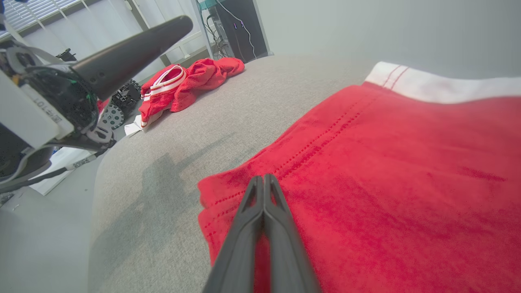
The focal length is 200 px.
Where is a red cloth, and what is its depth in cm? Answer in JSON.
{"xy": [209, 71], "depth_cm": 37.8}
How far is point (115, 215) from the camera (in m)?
0.235
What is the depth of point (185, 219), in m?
0.179
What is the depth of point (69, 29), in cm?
164.8
